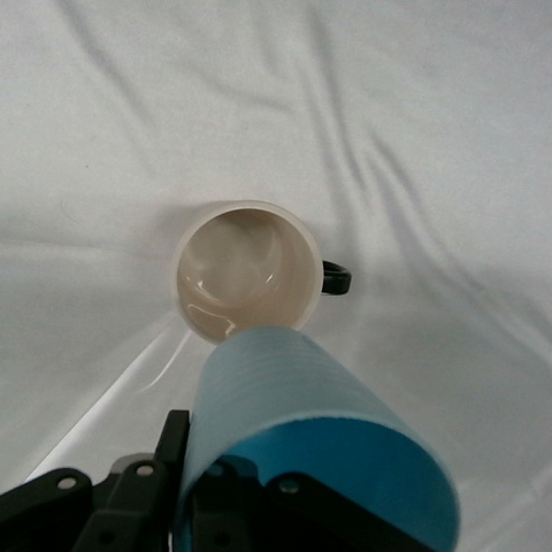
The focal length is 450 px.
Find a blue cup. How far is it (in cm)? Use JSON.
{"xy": [278, 405], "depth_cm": 11.8}
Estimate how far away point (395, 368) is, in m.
0.392
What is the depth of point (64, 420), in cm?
37.2
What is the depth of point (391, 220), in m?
0.362
